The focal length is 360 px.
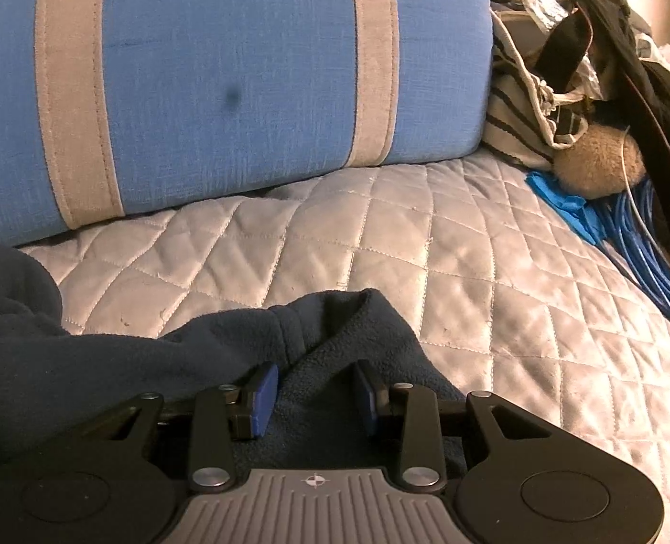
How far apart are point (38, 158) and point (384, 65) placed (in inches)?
10.30

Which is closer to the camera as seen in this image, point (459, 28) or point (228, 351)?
point (228, 351)

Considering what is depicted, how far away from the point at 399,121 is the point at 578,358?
0.219 m

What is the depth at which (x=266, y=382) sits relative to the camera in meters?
0.109

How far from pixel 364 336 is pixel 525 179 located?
28.4 cm

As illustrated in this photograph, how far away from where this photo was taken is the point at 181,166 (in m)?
0.228

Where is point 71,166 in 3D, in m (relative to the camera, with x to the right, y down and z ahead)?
(-0.174, -0.074, 0.184)

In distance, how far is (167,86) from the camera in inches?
7.74

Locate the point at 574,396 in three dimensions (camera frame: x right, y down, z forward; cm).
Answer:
(11.0, 5.4, 12.9)

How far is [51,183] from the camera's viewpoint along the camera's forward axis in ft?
0.590

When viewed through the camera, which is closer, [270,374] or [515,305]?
[270,374]

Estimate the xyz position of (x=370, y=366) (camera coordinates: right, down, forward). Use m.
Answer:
(0.013, 0.033, 0.123)

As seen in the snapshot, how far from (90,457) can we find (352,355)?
98mm

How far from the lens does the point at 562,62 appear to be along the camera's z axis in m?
0.303

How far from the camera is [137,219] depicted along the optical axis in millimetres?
212

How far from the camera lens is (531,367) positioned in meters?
0.141

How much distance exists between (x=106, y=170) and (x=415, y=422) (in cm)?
23.7

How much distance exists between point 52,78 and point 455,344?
278 millimetres

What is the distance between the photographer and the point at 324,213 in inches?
8.09

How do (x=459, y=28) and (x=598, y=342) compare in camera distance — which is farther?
(x=459, y=28)

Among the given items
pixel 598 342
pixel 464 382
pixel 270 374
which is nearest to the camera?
pixel 270 374

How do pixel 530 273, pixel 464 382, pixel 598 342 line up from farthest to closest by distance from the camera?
pixel 530 273, pixel 598 342, pixel 464 382

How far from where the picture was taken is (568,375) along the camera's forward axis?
138 millimetres
